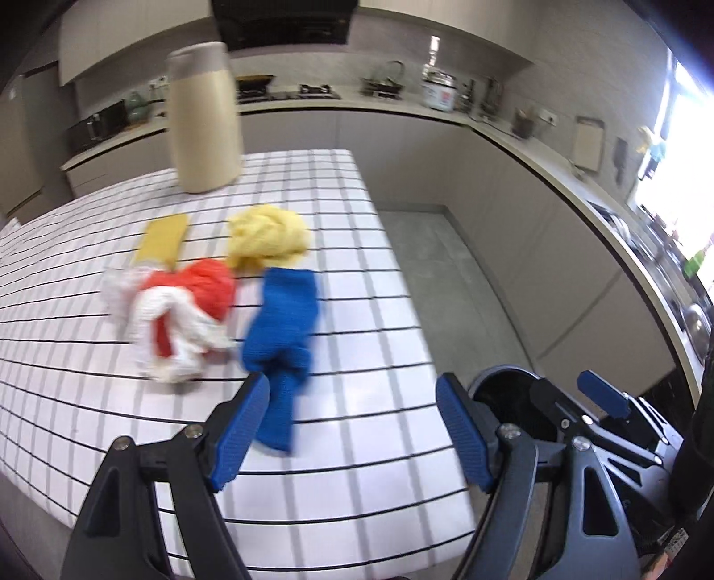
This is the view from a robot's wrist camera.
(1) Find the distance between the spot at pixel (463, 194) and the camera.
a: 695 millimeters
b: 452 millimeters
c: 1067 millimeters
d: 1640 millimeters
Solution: d
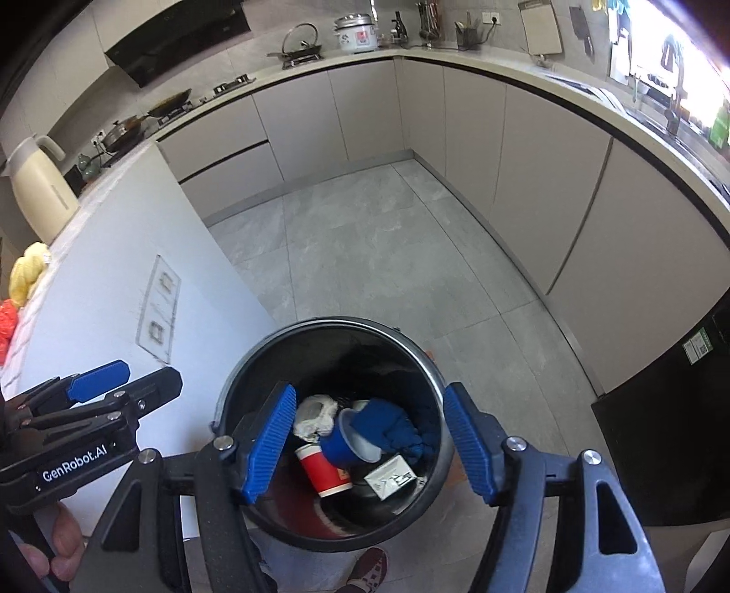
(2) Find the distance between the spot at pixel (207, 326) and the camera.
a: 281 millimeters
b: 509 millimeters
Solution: b
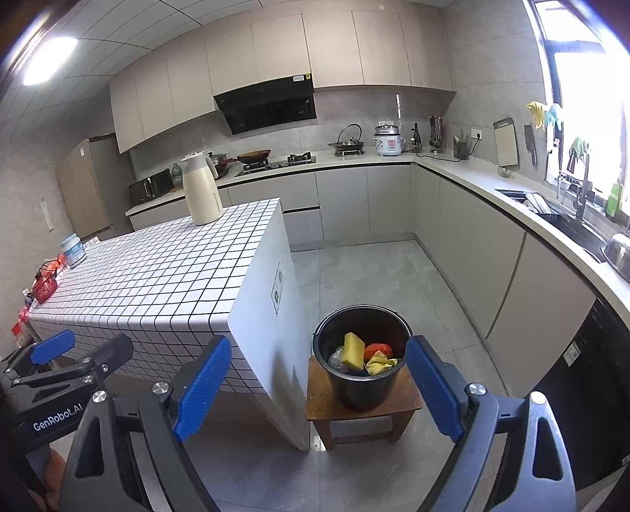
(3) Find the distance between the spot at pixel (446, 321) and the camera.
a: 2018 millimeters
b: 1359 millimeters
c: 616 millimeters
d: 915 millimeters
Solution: b
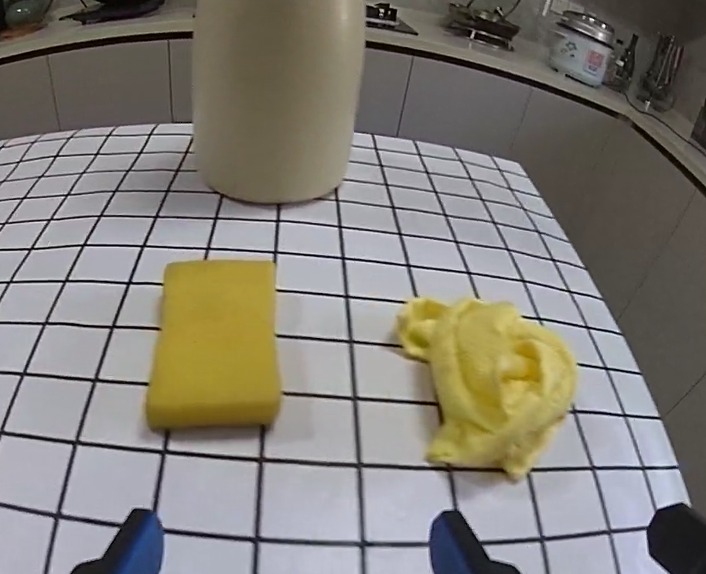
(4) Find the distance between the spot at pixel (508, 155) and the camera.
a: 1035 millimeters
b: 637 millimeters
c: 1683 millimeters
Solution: c
